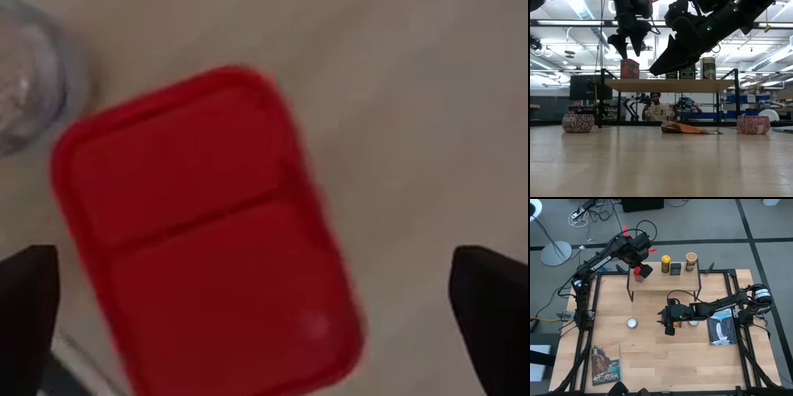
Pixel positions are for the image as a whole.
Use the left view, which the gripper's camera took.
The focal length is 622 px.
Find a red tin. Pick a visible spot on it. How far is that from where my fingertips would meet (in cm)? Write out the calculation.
Where the fingertips would meet: pixel (260, 275), depth ≈ 11.0 cm
Red tin: pixel (203, 242), depth ≈ 11.8 cm
Forward = object depth − fingertip depth = 11.8 − 11.0 = 0.8 cm
Right of the fingertips ≈ -1.0 cm
Down from the fingertips ≈ -0.5 cm
Straight-line distance = √(forward² + right² + down²) = √(0.8² + (-1.0)² + (-0.5)²) = 1.4 cm
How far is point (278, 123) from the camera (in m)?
0.117
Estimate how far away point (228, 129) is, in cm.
11.7
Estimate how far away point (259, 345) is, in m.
0.119
